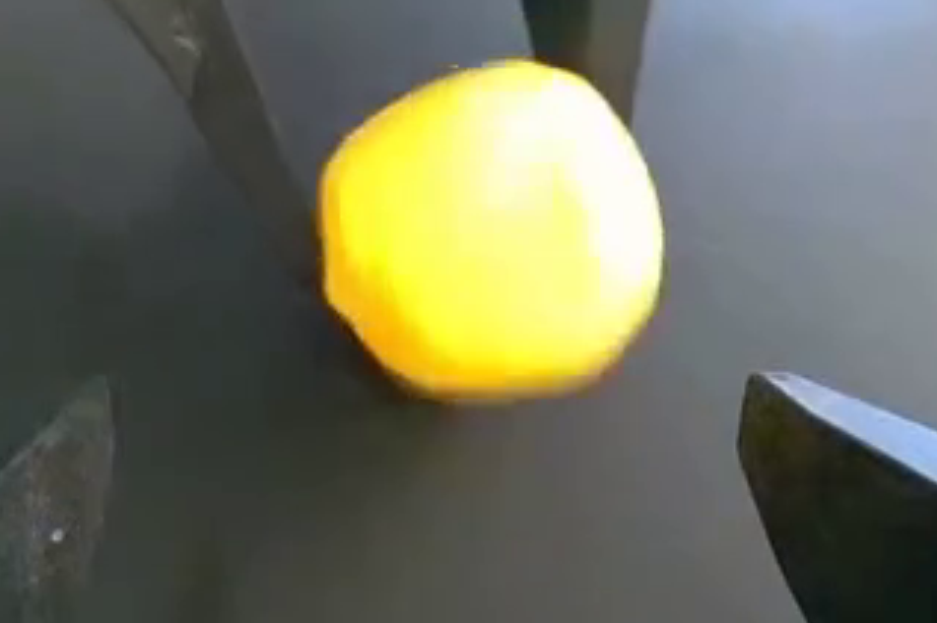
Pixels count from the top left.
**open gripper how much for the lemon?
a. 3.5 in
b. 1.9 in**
b

